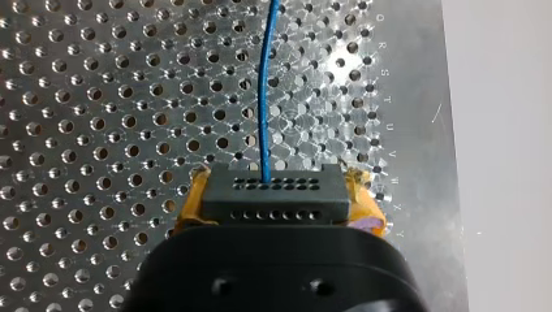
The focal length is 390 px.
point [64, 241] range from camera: 264 millimetres.
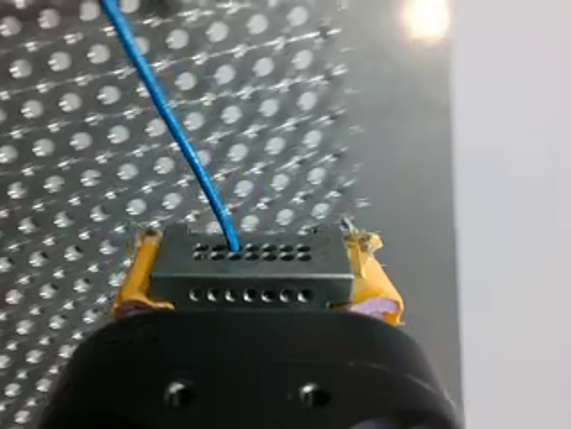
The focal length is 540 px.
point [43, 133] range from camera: 278 millimetres.
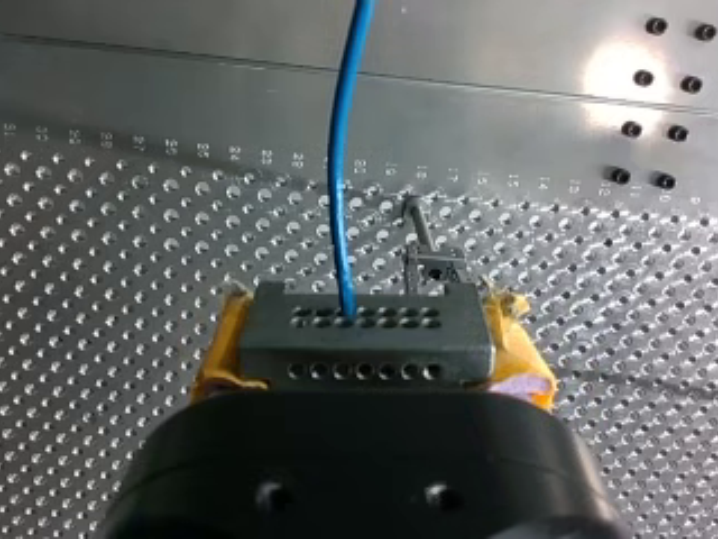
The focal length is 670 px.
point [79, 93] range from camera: 444 millimetres.
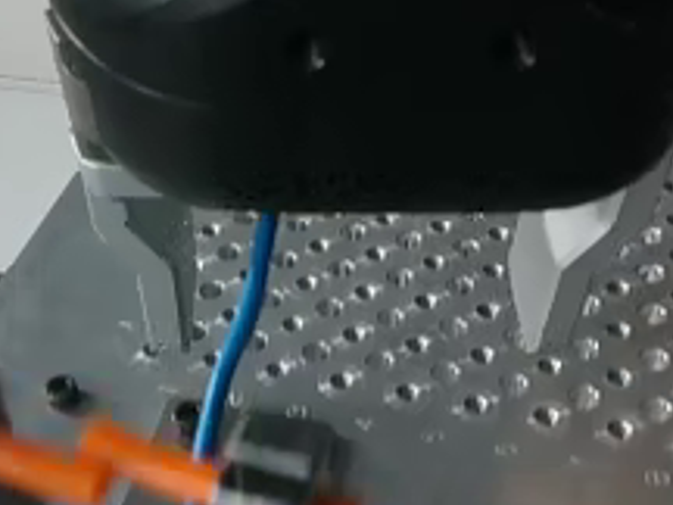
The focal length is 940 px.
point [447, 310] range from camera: 310 millimetres.
